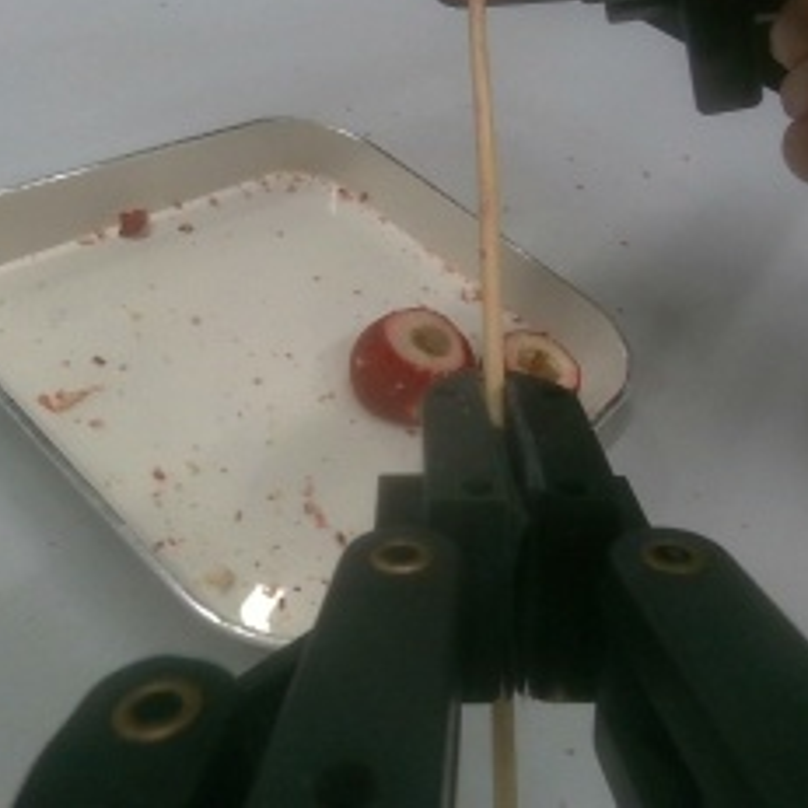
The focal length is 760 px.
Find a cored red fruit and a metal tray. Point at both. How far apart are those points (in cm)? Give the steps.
Cored red fruit: at (410, 348), depth ≈ 19.2 cm
Metal tray: at (155, 344), depth ≈ 19.6 cm
Difference across the image ≈ 6.6 cm
Depth difference = 19.6 - 19.2 = 0.4 cm
Distance = sqrt(difference across the image^2 + depth difference^2) = sqrt(6.6^2 + 0.4^2) = 6.6 cm
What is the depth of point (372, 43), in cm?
36.1
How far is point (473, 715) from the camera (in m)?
0.16
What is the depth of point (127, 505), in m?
0.16
